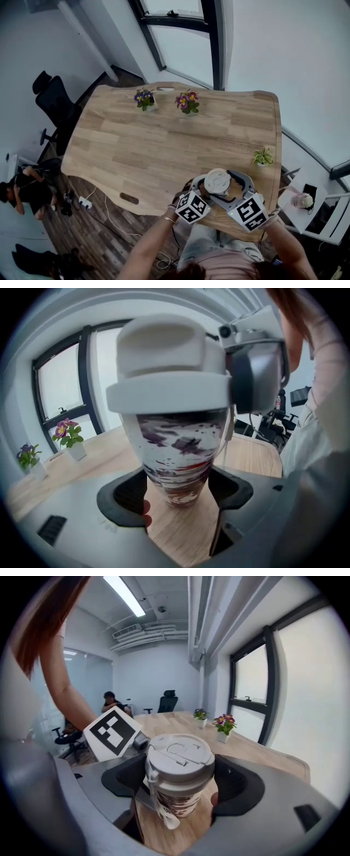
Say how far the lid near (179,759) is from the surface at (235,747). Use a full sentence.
The estimated distance from the surface at (235,747) to the lid near (179,759) is 435 millimeters.

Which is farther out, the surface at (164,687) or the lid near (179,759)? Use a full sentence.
When the surface at (164,687) and the lid near (179,759) are compared by camera distance, the farther is the surface at (164,687).

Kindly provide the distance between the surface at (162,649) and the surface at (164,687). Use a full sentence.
Going straight from the surface at (162,649) to the surface at (164,687) covers 1294 millimeters.

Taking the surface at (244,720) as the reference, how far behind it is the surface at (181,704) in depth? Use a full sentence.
The distance from the camera to the surface at (181,704) exceeds that to the surface at (244,720) by 1586 millimeters.

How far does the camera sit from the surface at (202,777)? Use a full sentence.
The camera is separated from the surface at (202,777) by 61 millimeters.

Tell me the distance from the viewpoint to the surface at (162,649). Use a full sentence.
From the viewpoint of this photo, the surface at (162,649) is 2274 millimeters away.

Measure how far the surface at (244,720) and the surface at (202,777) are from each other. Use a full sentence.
In the real scene, the surface at (244,720) and the surface at (202,777) are separated by 1412 millimeters, point to point.

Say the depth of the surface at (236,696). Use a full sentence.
The range from the camera to the surface at (236,696) is 1312 millimeters.

